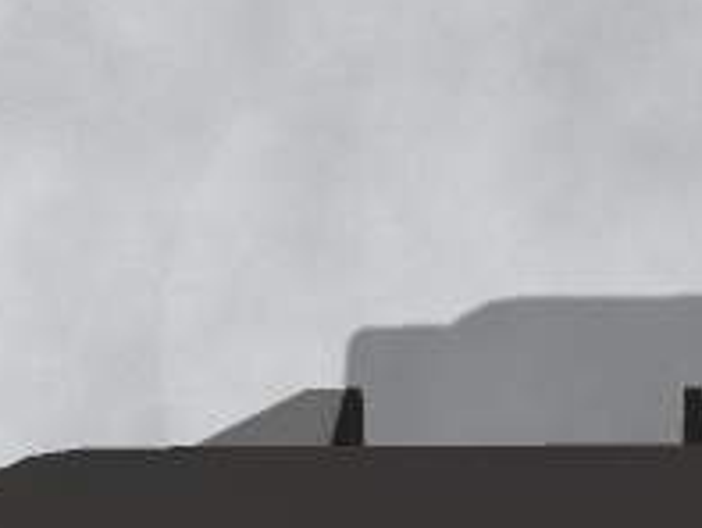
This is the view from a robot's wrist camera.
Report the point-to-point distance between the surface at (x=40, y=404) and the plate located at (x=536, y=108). Measured point to point, the surface at (x=40, y=404) and the plate located at (x=536, y=108) are 10.2 cm apart.
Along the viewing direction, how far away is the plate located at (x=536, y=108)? Relative to the camera, the plate located at (x=536, y=108) sits at a depth of 28.7 cm.
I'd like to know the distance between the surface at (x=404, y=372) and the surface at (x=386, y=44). Straight-line distance, the surface at (x=404, y=372) to the surface at (x=386, y=44): 6.1 cm.
